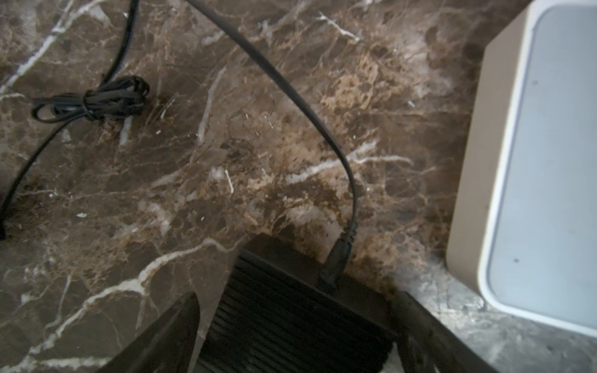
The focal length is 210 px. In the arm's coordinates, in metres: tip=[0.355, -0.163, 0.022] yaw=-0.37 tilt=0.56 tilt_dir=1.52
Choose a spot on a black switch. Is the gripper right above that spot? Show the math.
Black switch: at (300, 332)
Going straight down, the gripper lands at: (293, 307)
Offset right in the picture ~ 0.005 m
Offset up in the picture ~ -0.004 m
Picture right, in the arm's axes = (cos(yaw), sin(yaw)) = (cos(-0.37), sin(-0.37)) = (0.932, -0.362)
Picture up, in the arm's axes = (-sin(yaw), cos(yaw)) = (0.362, 0.932)
Move = offset right * picture right + offset up * picture up = 0.005 * (0.932, -0.362) + (-0.004) * (0.362, 0.932) = (0.003, -0.006) m
New position = tip + move = (0.355, -0.163) + (0.003, -0.006) = (0.358, -0.169) m
Length of the move = sqrt(0.003**2 + (-0.006)**2) = 0.007 m
Lined up (within 0.02 m)? 0.007 < 0.02, so yes
